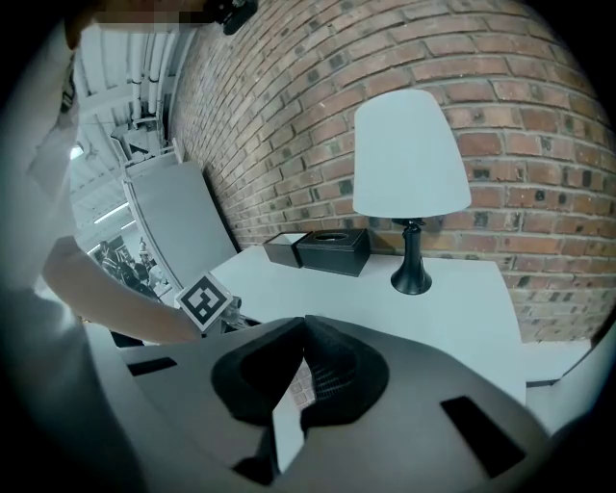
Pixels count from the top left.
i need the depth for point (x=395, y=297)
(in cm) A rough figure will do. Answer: Close to 29 cm.
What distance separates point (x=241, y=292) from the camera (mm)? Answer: Around 502 mm.
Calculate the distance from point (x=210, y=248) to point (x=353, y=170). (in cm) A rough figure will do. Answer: The distance is about 105 cm.
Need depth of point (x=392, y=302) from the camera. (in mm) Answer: Depth: 275 mm.
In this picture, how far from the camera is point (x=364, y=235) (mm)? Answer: Somewhere near 411 mm.
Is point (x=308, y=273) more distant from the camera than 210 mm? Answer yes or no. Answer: Yes
